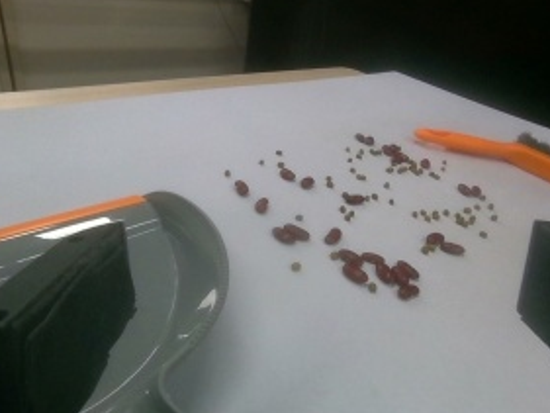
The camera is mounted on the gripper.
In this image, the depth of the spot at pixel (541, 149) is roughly 17.3 inches.
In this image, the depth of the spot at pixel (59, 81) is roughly 55.6 inches.
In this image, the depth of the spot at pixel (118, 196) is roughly 10.8 inches.
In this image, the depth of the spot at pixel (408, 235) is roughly 11.4 inches.
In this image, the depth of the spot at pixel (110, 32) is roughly 56.7 inches.
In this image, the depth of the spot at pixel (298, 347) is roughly 7.6 inches.
